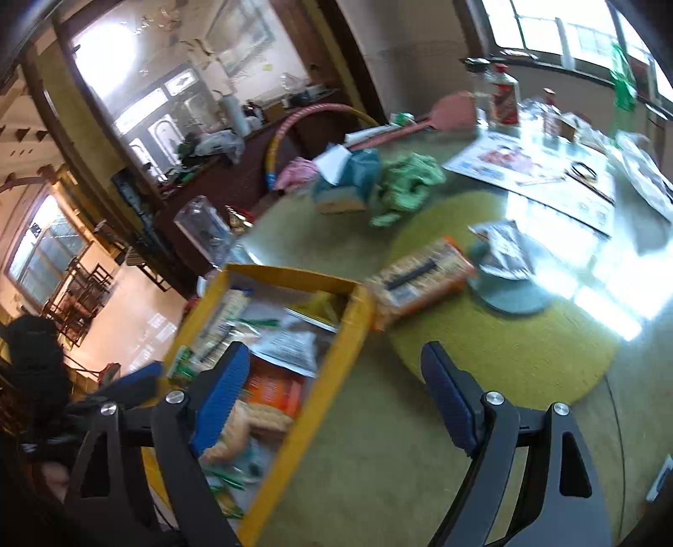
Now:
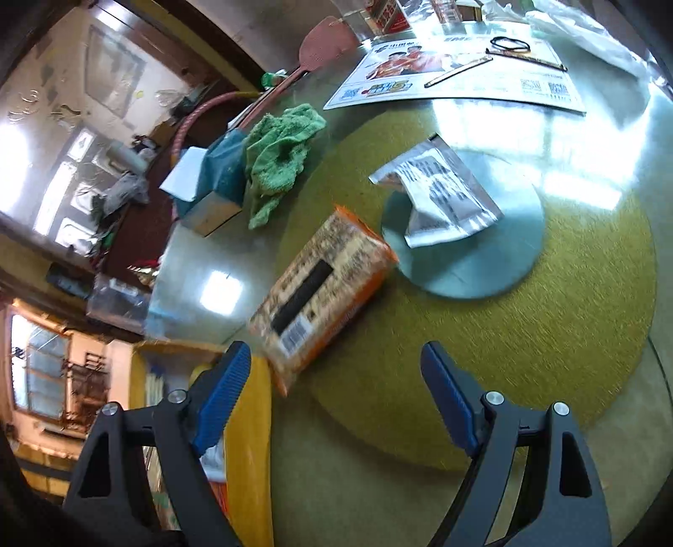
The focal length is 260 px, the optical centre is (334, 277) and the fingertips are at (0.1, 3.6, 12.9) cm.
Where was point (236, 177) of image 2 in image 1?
[369, 185]
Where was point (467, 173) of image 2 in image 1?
[523, 248]
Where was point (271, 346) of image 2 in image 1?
[383, 296]
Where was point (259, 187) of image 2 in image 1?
[392, 201]
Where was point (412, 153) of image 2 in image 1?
[497, 224]
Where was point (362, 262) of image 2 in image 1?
[456, 269]
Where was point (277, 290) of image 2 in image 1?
[394, 266]
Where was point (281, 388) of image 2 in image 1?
[377, 326]
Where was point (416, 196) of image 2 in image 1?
[493, 248]
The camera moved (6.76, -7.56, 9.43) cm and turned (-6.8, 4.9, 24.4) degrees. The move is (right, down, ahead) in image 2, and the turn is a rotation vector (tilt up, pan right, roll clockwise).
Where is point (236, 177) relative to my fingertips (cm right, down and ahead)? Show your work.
Match in image 1: (369, 185)
Lens distortion: too large to triangulate
Depth by eye ~ 28.6 cm
Right of the camera ~ -12.0 cm
Down from the camera ~ -12.3 cm
Offset = (right, down, depth) - fingertips = (-12.0, -12.3, 28.6) - (0.1, 3.6, 12.9) = (-12.1, -15.9, 15.7) cm
Between the fingers? no
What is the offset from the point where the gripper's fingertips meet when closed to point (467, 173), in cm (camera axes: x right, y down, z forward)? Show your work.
Match in image 1: (523, 248)
Lens distortion: too large to triangulate
Depth by eye ~ 15.4 cm
Right of the camera ~ 9.4 cm
Down from the camera ~ -7.3 cm
Offset = (right, down, depth) - fingertips = (9.4, -7.3, 15.4) - (0.1, 3.6, 12.9) = (9.3, -10.9, 2.5) cm
Between the fingers? no
